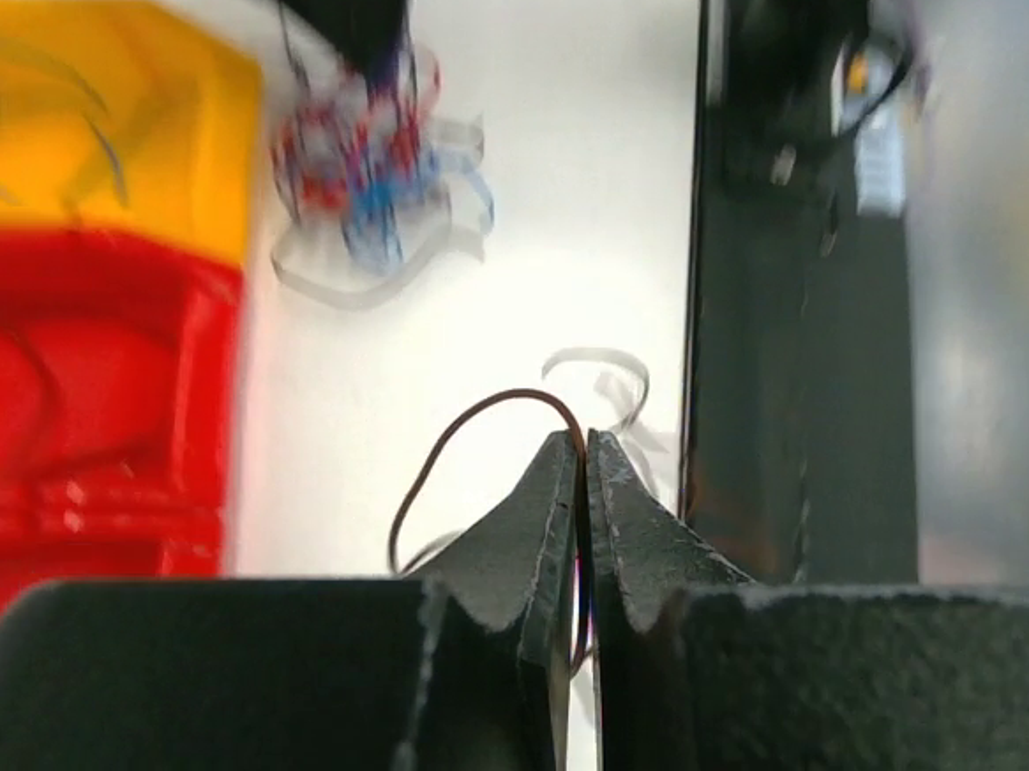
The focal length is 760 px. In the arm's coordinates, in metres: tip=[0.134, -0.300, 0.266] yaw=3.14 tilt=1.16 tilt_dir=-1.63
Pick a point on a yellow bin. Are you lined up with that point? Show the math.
Yellow bin: pixel (50, 120)
Going straight down, the gripper lands at: (530, 528)
Gap right in the image ~ -0.266 m
Gap up in the image ~ 0.212 m
Image right, in the arm's axes = (cos(yaw), sin(yaw)) = (cos(3.14), sin(3.14)) = (-1.000, 0.002)
Image up, in the arm's axes = (-sin(yaw), cos(yaw)) = (-0.002, -1.000)
Move = gap right * image right + gap up * image up = -0.266 * (-1.000, 0.002) + 0.212 * (-0.002, -1.000) = (0.266, -0.213) m
Goal = tip + move = (0.134, -0.300) + (0.266, -0.213) = (0.400, -0.513) m
Distance to move = sqrt(0.266**2 + (-0.213)**2) = 0.341 m
Lined up (within 0.02 m)? 0.341 >= 0.02, so no
